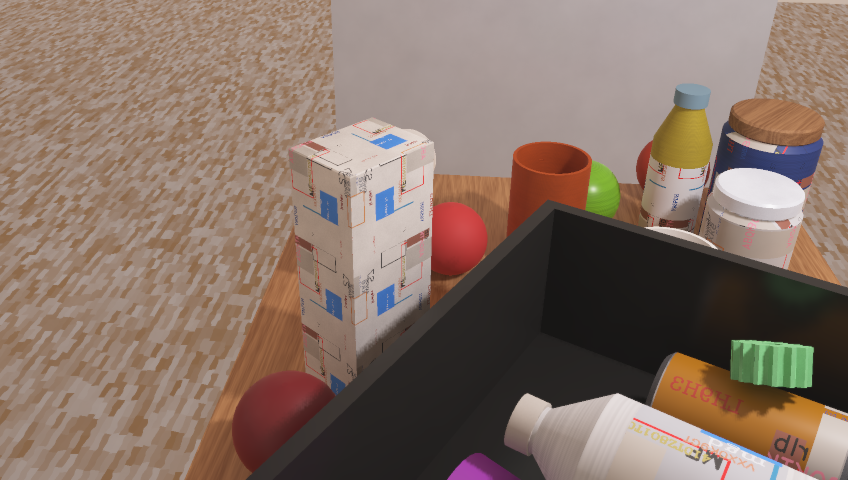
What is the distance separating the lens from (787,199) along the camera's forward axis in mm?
639

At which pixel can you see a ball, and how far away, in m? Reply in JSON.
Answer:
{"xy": [456, 238], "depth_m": 0.695}

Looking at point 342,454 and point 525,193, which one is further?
point 525,193

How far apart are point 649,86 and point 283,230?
1.55m

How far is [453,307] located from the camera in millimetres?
493

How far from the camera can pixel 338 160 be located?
19.45 inches

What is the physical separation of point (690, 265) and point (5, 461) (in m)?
1.53

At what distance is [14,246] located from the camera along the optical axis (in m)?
2.29

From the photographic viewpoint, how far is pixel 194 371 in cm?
184.5

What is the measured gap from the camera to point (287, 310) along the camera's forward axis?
2.251 ft

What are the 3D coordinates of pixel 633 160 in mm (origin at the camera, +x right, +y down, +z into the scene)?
(285, -108, 1083)

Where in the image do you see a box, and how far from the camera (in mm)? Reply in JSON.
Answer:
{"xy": [360, 243], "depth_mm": 504}

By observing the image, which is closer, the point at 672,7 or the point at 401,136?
the point at 401,136

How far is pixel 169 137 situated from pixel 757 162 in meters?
2.60

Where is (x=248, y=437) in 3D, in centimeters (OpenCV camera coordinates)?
(-10.7, 12.1, 48.8)

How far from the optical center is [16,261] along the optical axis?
222.8 centimetres

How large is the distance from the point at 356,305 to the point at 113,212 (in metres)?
2.16

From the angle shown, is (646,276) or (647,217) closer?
(646,276)

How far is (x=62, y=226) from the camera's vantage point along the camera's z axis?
7.859 ft
